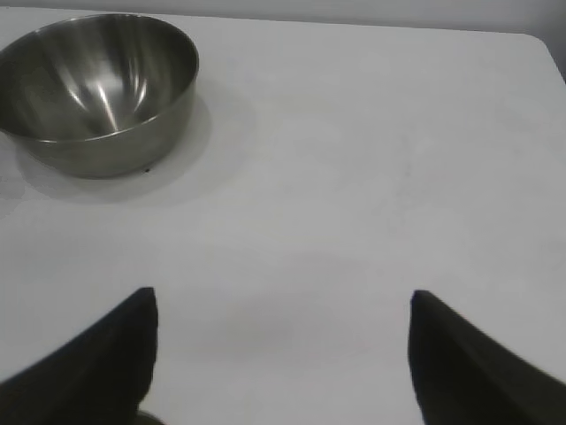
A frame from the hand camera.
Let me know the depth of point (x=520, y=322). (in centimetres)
35 cm
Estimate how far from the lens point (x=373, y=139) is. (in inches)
19 in
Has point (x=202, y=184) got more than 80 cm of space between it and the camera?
no
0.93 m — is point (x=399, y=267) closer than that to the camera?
yes
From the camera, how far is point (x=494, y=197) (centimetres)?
43 cm
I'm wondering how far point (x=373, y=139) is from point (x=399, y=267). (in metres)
0.16 m
